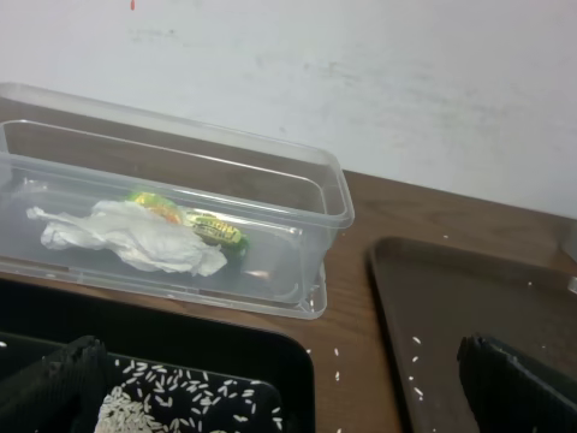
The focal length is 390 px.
### What's the lateral misalignment of the brown tray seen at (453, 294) relative to the jaws? (in centimeters)
right: 18

### What distance is the brown tray from the camera at? (in centimeters) Number only.
41

